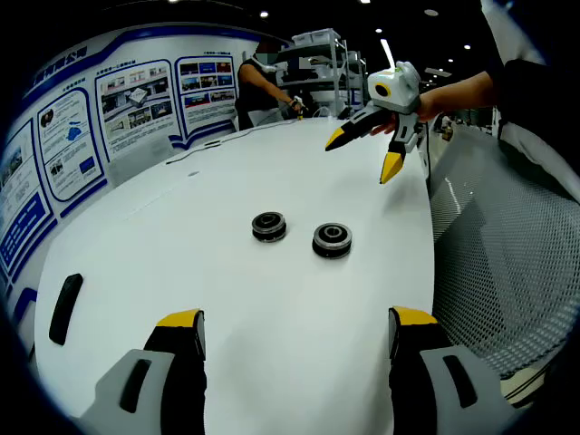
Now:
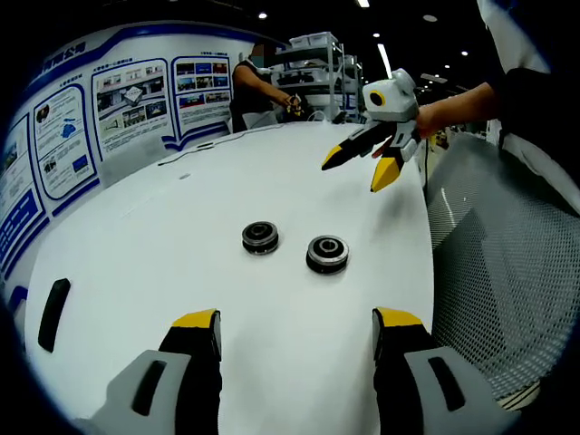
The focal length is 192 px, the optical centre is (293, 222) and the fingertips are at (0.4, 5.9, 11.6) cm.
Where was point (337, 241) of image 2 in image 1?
[340, 228]
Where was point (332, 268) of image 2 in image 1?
[336, 252]
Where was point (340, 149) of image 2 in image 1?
[342, 133]
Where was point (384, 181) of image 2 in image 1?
[391, 174]
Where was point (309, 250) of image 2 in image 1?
[315, 236]
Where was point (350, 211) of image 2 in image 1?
[354, 200]
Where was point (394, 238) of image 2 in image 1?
[397, 225]
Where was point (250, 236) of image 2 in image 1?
[260, 225]
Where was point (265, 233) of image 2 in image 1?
[273, 222]
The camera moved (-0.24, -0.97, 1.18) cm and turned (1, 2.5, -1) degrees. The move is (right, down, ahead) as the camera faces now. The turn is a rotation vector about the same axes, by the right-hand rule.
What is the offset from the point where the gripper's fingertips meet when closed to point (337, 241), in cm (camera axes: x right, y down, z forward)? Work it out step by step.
Match in image 1: (340, 228)
Lens distortion: small
Without the rotation = (340, 228) rotated by (-1, -2.5, 1) degrees = (331, 232)
Shift in y = 232 - 241 = -9 px, too small to triangulate
Estimated depth ≈ 19.8 cm
Right of the camera = (x - centre x) * depth / focal length = (337 - 293) * 19.8 / 192 = 4.5 cm
Down from the camera = (y - centre y) * depth / focal length = (241 - 222) * 19.8 / 192 = 2.0 cm
Offset = (right, down, depth) - fingertips = (4.5, 2.0, 19.8) - (0.4, 5.9, 11.6) = (4.1, -3.9, 8.2) cm
Would closing now pinch that exact spot? no
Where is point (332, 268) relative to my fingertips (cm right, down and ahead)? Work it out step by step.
Match in image 1: (336, 252)
Lens distortion: too large to triangulate
Estimated depth ≈ 18.1 cm
Right of the camera ≈ 3.7 cm
Down from the camera ≈ 4.5 cm
Offset = (right, down, depth) - fingertips = (3.7, 4.5, 18.1) - (0.4, 5.9, 11.6) = (3.3, -1.4, 6.5) cm
Would closing now pinch that exact spot? no
